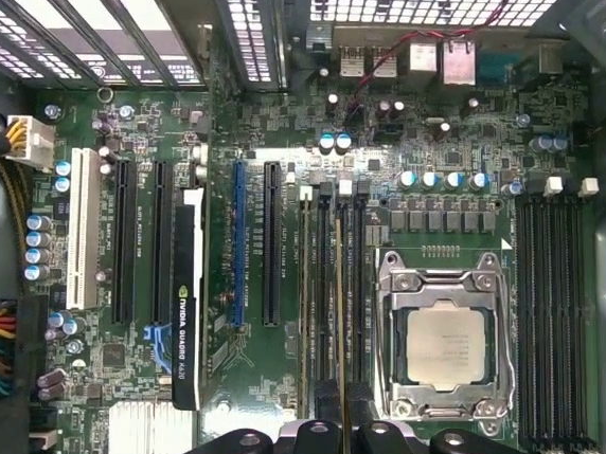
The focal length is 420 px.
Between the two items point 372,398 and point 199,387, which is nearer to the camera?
point 372,398

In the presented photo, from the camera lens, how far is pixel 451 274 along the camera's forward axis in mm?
231

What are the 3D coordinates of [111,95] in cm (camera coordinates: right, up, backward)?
(-10.8, 7.5, -24.2)

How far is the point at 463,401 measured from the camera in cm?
22.3

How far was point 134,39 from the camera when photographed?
0.631 feet

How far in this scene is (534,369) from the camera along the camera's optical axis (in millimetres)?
230

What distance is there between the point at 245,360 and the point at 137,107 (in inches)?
6.13

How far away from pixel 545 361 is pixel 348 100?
185 mm

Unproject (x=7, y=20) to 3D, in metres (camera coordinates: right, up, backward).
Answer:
(-0.122, 0.085, -0.177)

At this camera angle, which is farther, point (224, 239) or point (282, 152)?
point (282, 152)

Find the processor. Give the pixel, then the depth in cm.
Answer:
(451,346), 22.4 cm

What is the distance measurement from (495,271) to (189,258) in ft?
0.546

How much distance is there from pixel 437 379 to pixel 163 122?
0.686ft

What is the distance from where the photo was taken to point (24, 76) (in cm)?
22.8

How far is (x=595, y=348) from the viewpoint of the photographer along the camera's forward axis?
23.0 cm

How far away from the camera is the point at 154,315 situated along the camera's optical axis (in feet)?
0.751

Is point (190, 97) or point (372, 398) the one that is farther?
point (190, 97)

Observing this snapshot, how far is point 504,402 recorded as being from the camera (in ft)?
0.739
